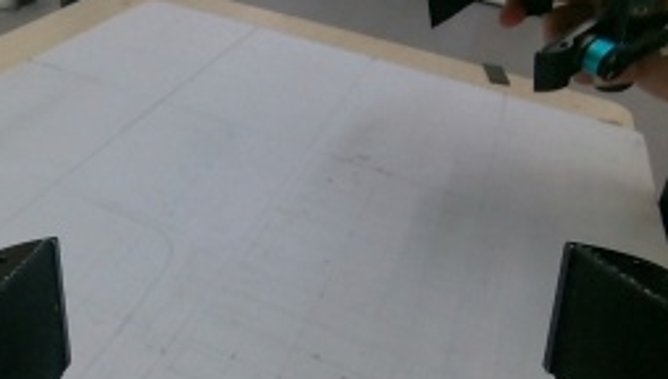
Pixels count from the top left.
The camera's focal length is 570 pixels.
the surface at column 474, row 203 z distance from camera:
41.0 centimeters
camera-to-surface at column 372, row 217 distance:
37.5 centimeters
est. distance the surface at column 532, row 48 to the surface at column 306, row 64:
238.2 centimeters
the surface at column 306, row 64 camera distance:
54.9 centimeters
